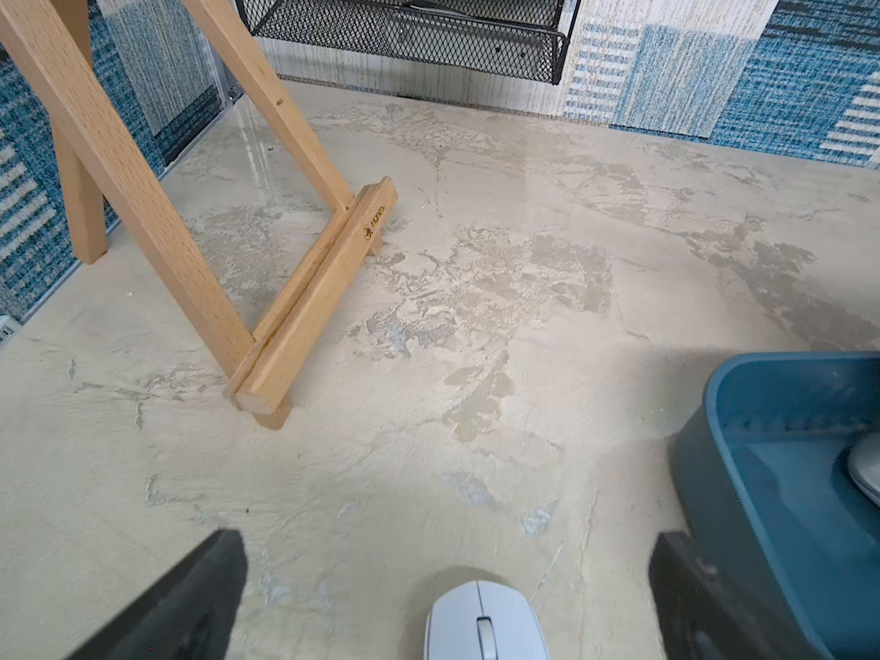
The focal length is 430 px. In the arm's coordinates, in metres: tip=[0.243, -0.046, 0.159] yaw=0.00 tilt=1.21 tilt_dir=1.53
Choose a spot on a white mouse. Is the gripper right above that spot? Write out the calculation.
White mouse: at (487, 639)
Spot straight below the gripper: (424, 634)
Error right in the picture ≈ 0.027 m
Error up in the picture ≈ -0.002 m
Picture right, in the arm's axes = (cos(yaw), sin(yaw)) = (cos(0.00), sin(0.00)) = (1.000, 0.000)
Picture up, in the arm's axes = (-sin(yaw), cos(yaw)) = (0.000, 1.000)
Move = error right × picture right + error up × picture up = 0.027 × (1.000, 0.000) + (-0.002) × (0.000, 1.000) = (0.027, -0.002) m
Target = tip + move = (0.243, -0.046) + (0.027, -0.002) = (0.270, -0.048) m
Distance to move = √(0.027² + (-0.002)²) = 0.027 m
Lined up (within 0.02 m)? 0.027 ≥ 0.02, so no
